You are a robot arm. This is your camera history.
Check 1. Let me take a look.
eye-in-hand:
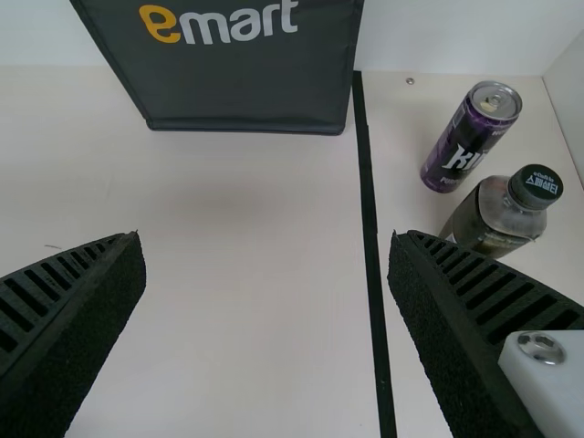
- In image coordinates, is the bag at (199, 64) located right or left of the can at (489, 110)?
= left
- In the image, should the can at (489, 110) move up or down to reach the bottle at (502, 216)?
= down
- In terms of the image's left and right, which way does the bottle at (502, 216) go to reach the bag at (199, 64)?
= left
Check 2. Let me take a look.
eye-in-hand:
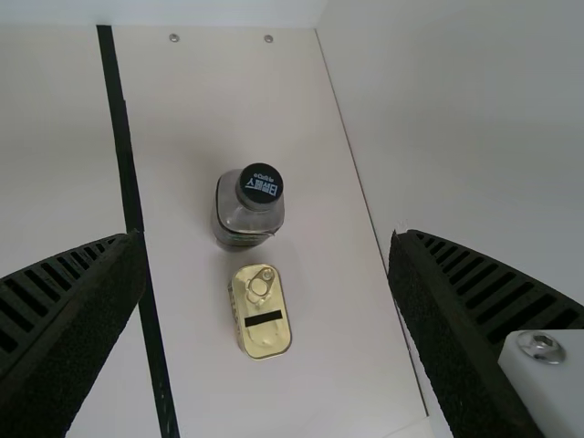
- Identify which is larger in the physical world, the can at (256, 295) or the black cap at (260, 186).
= can
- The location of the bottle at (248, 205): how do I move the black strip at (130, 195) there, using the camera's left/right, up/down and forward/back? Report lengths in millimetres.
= 158 right / 17 down / 125 back
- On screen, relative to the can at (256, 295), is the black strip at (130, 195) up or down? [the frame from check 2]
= up
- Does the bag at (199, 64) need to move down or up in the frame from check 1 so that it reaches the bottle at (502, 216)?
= down
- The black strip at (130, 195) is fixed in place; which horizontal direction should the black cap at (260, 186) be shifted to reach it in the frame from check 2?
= left
